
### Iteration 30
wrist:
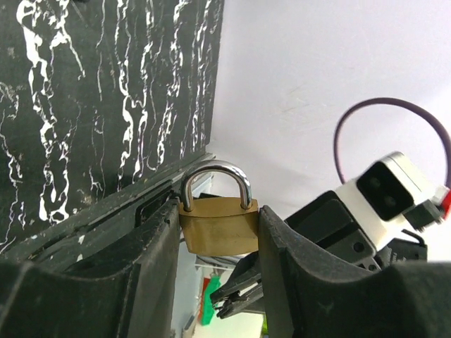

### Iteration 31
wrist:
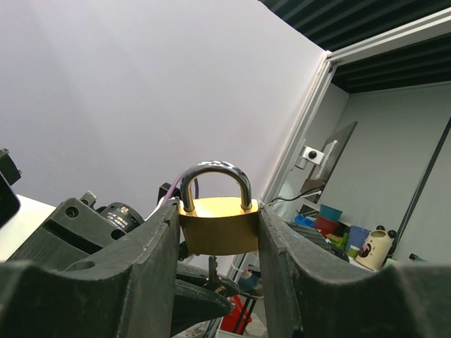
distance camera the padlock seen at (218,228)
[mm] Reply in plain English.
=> The padlock seen at (218,228) appears at a camera distance of 129 millimetres.
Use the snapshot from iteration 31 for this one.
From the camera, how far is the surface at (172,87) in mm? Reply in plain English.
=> The camera is separated from the surface at (172,87) by 780 millimetres.
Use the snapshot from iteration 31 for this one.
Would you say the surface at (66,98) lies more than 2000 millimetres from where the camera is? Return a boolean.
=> False
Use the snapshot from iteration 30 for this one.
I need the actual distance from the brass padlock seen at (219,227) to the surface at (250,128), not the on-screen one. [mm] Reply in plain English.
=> From the brass padlock seen at (219,227) to the surface at (250,128) it is 662 millimetres.
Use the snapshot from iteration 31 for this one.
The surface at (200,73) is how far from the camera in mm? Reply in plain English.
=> The surface at (200,73) appears at a camera distance of 794 millimetres.
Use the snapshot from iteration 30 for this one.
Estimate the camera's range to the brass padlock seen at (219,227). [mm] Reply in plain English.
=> From the lens, the brass padlock seen at (219,227) is about 138 millimetres away.
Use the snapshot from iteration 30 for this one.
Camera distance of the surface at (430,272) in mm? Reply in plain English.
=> Looking through the camera, the surface at (430,272) is about 34 millimetres away.
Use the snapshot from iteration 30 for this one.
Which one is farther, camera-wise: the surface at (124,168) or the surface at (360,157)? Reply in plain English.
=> For the surface at (124,168) versus the surface at (360,157), the deeper object is the surface at (360,157).
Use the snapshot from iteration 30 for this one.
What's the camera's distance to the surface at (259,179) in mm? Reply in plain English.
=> Along the camera's viewing axis, the surface at (259,179) is 820 millimetres out.
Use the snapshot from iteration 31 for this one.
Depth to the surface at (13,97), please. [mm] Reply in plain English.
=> The depth at the surface at (13,97) is 688 millimetres.
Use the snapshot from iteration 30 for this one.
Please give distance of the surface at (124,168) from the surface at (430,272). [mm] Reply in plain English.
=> Going straight from the surface at (124,168) to the surface at (430,272) covers 436 millimetres.
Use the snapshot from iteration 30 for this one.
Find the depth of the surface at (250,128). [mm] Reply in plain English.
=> The depth of the surface at (250,128) is 784 millimetres.
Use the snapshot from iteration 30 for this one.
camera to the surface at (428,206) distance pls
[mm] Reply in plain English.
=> The range from the camera to the surface at (428,206) is 218 millimetres.
